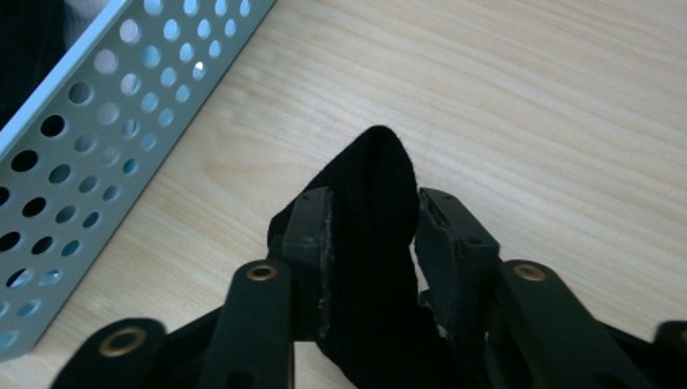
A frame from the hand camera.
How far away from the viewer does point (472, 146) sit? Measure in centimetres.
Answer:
About 19 centimetres.
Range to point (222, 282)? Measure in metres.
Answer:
It's about 0.18 metres away.
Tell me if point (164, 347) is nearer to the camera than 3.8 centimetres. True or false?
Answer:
False
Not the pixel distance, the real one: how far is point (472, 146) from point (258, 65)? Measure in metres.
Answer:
About 0.13 metres apart.
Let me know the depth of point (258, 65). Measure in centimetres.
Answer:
21 centimetres from the camera.
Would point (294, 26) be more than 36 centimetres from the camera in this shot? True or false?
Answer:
False
